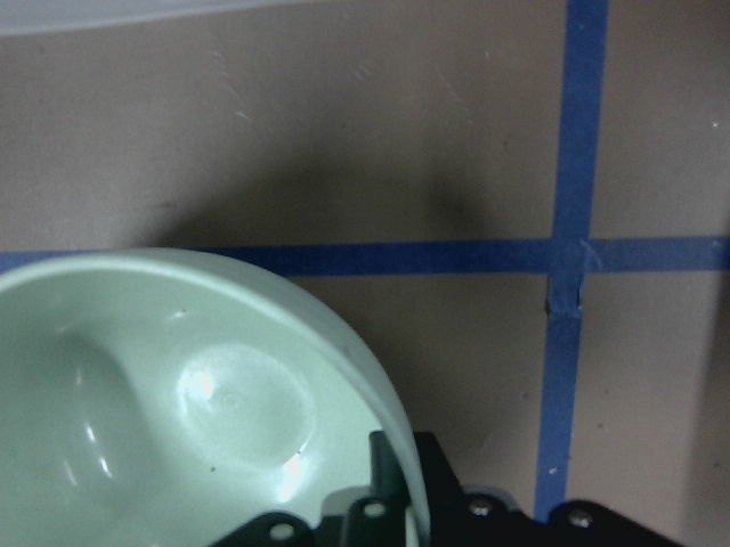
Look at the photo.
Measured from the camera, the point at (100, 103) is 15 cm away.
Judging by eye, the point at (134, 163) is 15 cm from the camera.
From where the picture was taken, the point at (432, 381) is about 17 cm away.
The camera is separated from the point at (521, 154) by 14 cm.
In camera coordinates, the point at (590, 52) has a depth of 13 cm.
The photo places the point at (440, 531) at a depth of 11 cm.
